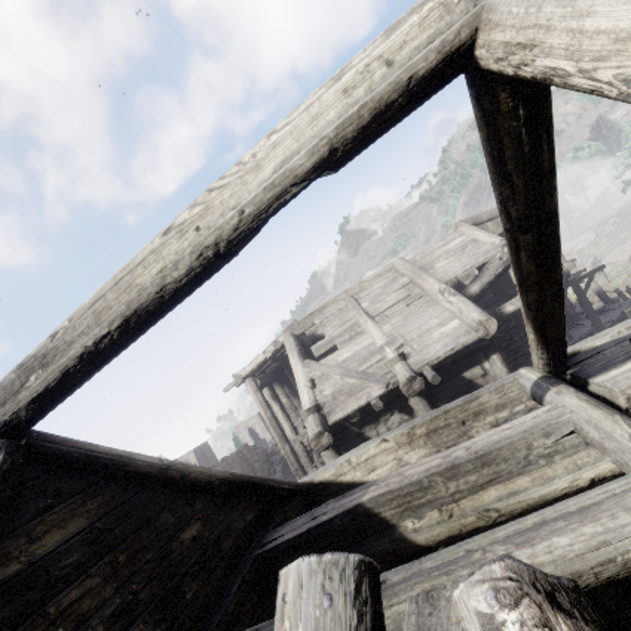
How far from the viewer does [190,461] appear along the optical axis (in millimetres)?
70264

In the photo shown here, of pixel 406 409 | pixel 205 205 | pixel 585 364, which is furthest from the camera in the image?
pixel 406 409

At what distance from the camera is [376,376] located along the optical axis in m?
11.8

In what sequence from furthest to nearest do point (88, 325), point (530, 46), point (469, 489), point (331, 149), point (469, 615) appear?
point (469, 489)
point (88, 325)
point (331, 149)
point (530, 46)
point (469, 615)

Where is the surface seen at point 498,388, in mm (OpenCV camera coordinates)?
(2823, 1148, 7202)

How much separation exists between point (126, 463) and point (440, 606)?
3.42m

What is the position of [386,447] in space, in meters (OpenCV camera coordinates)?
(1.17, 2.19, 7.58)

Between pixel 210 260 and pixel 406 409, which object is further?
pixel 406 409

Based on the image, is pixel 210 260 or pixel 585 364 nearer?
pixel 210 260

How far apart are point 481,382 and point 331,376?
3873 millimetres

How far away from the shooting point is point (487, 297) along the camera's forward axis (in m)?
18.2

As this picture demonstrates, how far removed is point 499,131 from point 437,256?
12899mm

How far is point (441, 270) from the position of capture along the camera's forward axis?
584 inches

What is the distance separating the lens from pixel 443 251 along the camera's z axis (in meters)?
15.9

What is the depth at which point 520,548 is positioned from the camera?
9.64 feet

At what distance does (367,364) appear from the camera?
40.9ft

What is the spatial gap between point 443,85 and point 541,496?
4.02 meters

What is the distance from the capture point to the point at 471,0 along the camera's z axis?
2.68m

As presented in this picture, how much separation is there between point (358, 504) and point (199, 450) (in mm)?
66569

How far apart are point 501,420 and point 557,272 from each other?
3326 millimetres

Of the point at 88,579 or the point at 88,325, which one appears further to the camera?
the point at 88,579

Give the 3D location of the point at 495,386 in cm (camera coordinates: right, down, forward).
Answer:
(278, 113, 721)

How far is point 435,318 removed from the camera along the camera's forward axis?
12721mm
